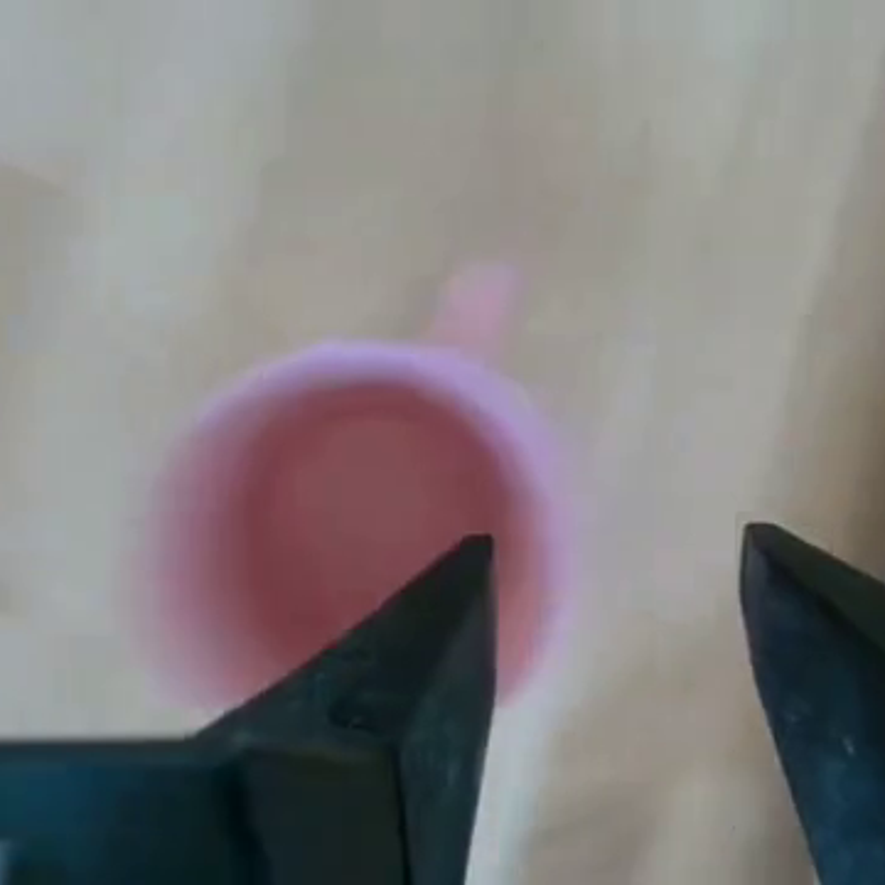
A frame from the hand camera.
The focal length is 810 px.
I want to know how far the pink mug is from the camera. 25.1 centimeters
